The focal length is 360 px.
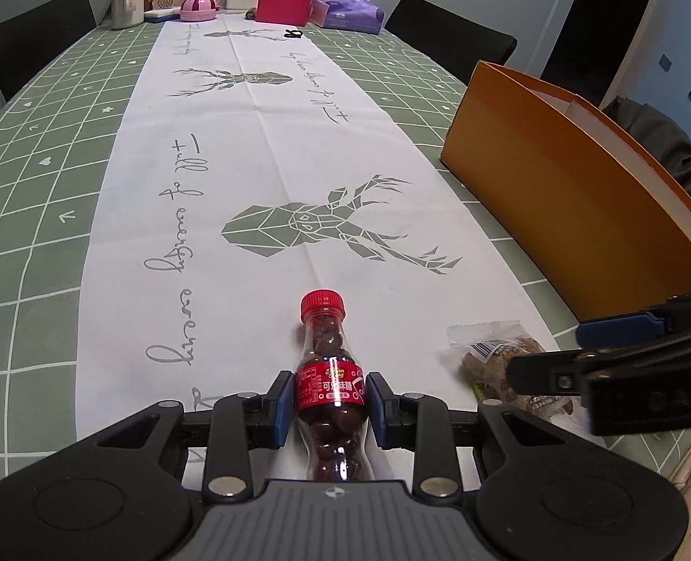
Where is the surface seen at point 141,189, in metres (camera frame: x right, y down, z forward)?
(-0.148, -0.068, 0.228)

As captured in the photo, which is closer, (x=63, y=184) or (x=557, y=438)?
(x=557, y=438)

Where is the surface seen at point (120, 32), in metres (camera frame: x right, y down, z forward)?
(-0.480, -0.551, 0.529)

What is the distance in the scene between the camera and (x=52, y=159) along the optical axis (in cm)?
23.3

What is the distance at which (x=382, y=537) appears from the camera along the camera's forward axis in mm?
47

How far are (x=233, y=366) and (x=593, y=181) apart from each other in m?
0.262

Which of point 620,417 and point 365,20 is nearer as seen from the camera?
point 620,417

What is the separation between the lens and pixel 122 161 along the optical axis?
0.245 meters

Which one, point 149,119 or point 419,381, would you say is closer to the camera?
point 419,381

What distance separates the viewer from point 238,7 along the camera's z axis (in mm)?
736

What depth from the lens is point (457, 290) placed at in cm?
23.1

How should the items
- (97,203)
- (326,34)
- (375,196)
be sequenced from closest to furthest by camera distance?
(97,203)
(375,196)
(326,34)

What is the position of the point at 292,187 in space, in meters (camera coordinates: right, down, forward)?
(-0.039, -0.069, 0.260)

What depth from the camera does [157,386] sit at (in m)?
0.148

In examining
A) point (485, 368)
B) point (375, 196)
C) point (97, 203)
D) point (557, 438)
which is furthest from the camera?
point (375, 196)

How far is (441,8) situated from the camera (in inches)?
28.37

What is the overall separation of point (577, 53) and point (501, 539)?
3.130 metres

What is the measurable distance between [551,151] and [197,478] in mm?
302

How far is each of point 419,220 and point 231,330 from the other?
0.535 ft

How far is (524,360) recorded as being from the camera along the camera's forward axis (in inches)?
5.73

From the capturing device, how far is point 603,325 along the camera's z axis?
155 millimetres

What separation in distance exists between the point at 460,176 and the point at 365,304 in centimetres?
18.7

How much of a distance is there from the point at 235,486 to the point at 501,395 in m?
0.154
